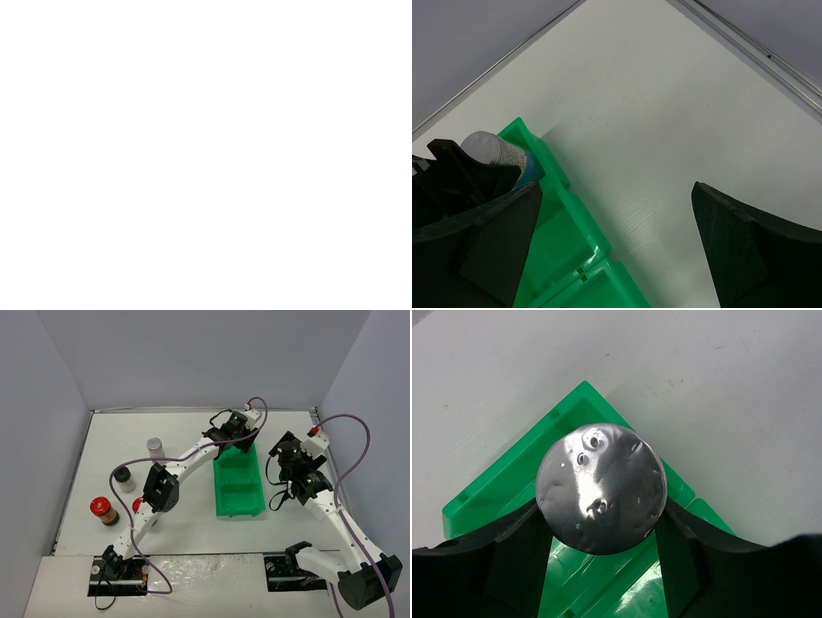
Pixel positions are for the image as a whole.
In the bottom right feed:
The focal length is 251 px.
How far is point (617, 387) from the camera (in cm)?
26.5
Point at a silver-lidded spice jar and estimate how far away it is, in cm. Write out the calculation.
Position in the image: (602, 488)
Endpoints: (570, 432), (634, 545)
Apparent span = √((634 - 570)² + (545 - 432)²) = 130 px
Real span ≈ 5.5 cm
Depth = focal length × real span / apparent span = 251 × 5.5 / 130 = 10.6 cm
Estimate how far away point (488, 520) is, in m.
0.245
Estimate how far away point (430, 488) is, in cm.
25.2
